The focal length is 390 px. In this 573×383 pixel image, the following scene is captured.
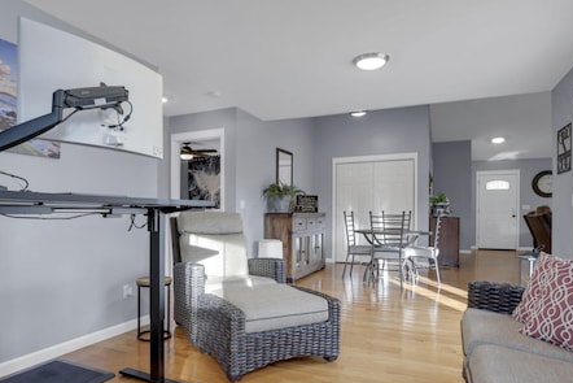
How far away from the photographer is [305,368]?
93.0 inches

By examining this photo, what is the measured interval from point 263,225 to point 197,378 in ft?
11.4

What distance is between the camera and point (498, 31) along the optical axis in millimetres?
2932

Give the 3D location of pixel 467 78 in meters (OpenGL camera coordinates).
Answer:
(1.69, 1.05, -3.87)

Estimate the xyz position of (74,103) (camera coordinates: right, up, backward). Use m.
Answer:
(-0.72, 0.30, -1.28)

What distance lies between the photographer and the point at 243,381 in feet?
7.04

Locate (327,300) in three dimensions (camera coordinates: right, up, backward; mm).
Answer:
(256, -700, -2477)

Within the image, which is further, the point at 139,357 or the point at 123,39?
the point at 123,39

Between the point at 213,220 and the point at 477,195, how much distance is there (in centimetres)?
996

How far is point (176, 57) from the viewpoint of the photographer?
3.28 meters

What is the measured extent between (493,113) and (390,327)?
4.99m

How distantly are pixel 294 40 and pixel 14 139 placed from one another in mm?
2236

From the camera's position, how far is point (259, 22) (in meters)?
2.73

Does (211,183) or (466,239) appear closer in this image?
(211,183)

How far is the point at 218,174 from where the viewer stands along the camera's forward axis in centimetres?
626

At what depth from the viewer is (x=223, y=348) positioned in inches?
86.3

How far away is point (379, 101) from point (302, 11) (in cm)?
227

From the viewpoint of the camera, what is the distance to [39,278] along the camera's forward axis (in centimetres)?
237

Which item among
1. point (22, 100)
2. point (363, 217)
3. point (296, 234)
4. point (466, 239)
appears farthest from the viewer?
point (466, 239)

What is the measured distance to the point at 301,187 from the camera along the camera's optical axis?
7073 mm

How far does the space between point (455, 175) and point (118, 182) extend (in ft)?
26.6

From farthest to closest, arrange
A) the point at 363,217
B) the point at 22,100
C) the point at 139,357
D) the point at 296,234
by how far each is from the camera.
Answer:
1. the point at 363,217
2. the point at 296,234
3. the point at 139,357
4. the point at 22,100

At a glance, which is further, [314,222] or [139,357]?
[314,222]
